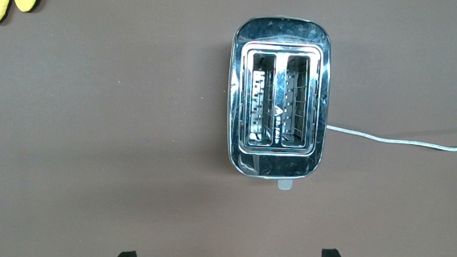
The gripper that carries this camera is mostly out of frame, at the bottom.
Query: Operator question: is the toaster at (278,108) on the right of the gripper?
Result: yes
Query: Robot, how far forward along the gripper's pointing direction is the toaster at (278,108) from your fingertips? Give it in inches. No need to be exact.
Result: 13 inches
